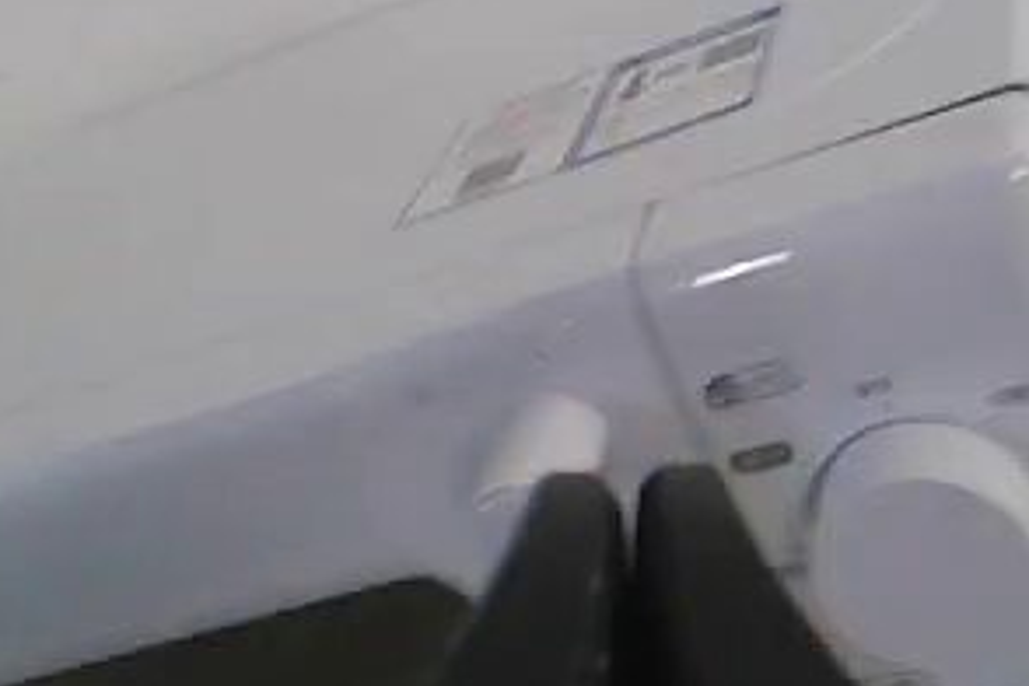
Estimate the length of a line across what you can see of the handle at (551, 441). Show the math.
True span ≈ 2.6 cm
Opposite edges: (477, 474), (602, 420)
Apparent span = √((602 - 477)² + (474 - 420)²) = 136 px
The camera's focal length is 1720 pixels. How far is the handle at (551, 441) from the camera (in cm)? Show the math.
Depth = focal length · true span / apparent span = 1720 · 2.6 / 136 = 32.9 cm
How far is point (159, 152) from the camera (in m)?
0.611
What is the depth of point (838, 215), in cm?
31.7
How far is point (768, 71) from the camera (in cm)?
39.5
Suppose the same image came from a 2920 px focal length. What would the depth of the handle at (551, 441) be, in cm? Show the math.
Depth = focal length · true span / apparent span = 2920 · 2.6 / 136 = 55.8 cm
